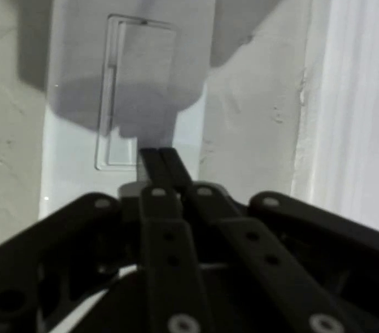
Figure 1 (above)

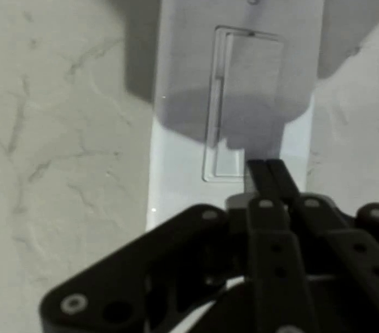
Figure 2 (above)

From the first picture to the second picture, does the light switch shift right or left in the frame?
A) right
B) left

A)

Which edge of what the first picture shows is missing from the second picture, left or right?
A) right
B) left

A)

